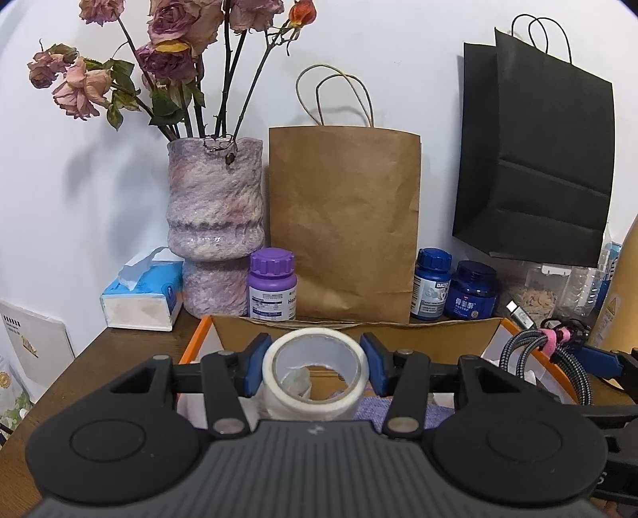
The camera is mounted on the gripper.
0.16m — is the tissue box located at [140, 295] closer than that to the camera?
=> no
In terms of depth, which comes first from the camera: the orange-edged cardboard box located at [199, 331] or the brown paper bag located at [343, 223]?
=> the orange-edged cardboard box
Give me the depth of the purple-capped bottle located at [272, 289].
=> 0.344m
